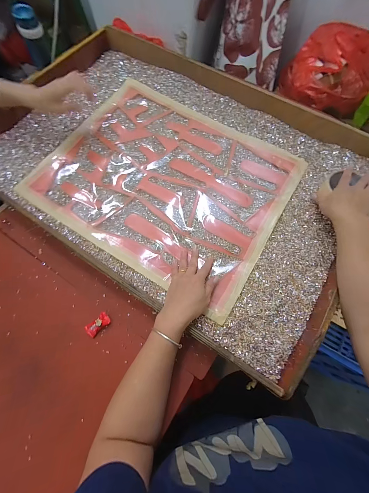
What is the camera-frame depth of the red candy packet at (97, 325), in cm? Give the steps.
Opposite edges: (87, 334), (108, 315)
Real size parallel to the image plane ≈ 5.6 cm
Size in the image = √((108 - 87)² + (334 - 315)²) = 28 px
Focal length ≈ 210 px
Distance = focal length · real size / size in the image = 210 · 5.6 / 28 = 42.0 cm
